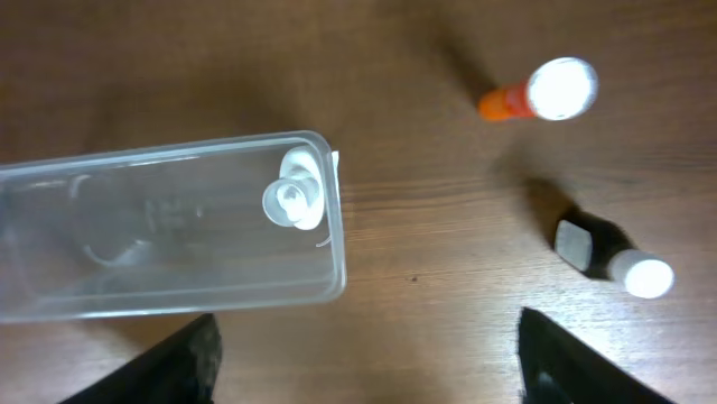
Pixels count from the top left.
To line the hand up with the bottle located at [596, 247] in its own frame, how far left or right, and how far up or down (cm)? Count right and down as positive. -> [19.4, 8.5]
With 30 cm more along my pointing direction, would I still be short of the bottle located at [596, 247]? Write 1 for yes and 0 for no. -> 0
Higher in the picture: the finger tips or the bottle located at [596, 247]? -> the bottle located at [596, 247]
